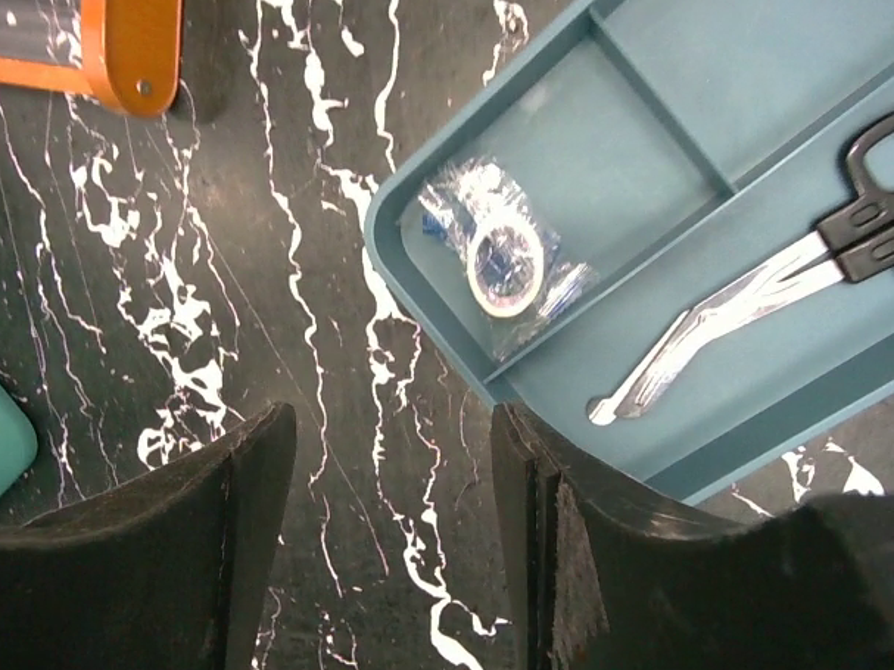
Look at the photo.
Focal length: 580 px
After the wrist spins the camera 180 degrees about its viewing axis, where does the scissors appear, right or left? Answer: left
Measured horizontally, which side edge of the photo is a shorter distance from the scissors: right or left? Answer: right
